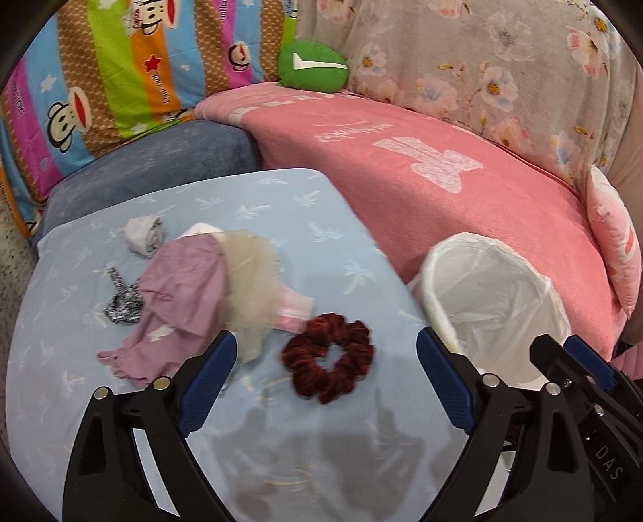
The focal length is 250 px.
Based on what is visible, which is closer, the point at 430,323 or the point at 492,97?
the point at 430,323

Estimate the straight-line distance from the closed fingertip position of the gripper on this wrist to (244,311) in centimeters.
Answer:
8.2

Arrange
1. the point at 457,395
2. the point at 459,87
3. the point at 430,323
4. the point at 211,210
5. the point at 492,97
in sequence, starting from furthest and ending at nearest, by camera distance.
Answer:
the point at 459,87 → the point at 492,97 → the point at 211,210 → the point at 430,323 → the point at 457,395

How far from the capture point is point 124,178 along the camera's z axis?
44.8 cm

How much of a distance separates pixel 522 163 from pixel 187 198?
3.316ft

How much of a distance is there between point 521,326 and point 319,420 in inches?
14.35

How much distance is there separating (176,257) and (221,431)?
15.8cm

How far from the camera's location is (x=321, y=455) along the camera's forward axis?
0.157 metres

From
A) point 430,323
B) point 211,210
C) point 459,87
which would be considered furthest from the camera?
point 459,87

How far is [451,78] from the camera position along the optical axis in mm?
673

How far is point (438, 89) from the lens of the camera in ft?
2.457

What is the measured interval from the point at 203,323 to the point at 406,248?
0.387m

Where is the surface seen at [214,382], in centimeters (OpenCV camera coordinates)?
(-4.5, 4.8, 8.4)

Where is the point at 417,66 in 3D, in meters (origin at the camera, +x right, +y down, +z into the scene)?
(0.373, -0.809, 0.726)

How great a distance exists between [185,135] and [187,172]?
21.6 cm

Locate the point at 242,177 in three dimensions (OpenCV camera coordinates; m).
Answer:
(-0.163, -0.164, 0.435)

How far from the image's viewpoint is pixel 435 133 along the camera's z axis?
64.0 cm

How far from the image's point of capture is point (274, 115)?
1.991 feet

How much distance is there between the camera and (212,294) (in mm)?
164

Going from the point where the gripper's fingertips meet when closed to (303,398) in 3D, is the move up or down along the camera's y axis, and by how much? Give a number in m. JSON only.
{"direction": "down", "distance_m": 0.083}

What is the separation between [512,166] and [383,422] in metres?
0.803

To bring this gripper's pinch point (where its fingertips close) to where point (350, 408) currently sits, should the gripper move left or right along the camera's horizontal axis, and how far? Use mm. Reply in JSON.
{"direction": "right", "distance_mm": 21}

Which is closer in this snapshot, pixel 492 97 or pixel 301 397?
pixel 301 397

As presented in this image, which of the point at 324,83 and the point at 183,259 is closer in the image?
the point at 183,259

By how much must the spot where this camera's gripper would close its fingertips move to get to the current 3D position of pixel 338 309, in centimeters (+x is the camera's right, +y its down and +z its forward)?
(1.2, 1.5, 12.8)

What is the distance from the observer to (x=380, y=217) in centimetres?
46.9

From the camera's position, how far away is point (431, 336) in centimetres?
10.0
